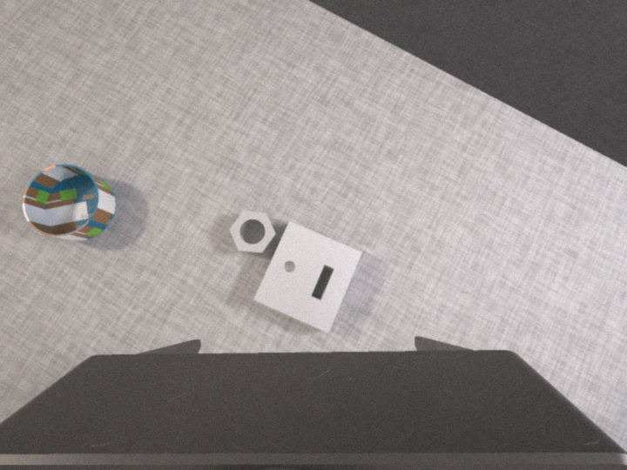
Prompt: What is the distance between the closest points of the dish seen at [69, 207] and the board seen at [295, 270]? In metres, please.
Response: 0.138

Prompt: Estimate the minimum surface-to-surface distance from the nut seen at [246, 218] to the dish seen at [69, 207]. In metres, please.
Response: 0.101

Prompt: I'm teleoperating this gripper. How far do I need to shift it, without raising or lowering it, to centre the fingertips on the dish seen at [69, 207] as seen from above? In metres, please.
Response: 0.210

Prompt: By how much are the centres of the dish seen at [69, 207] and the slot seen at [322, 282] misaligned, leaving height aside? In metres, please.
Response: 0.212

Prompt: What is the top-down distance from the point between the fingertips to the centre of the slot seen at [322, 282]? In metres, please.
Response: 0.033

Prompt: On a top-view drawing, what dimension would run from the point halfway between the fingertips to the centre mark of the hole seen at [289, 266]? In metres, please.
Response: 0.044

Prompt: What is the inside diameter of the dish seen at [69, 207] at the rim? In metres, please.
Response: 0.055

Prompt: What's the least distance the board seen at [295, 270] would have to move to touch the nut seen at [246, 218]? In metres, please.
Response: 0.006

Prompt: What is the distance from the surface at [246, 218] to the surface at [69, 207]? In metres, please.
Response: 0.151

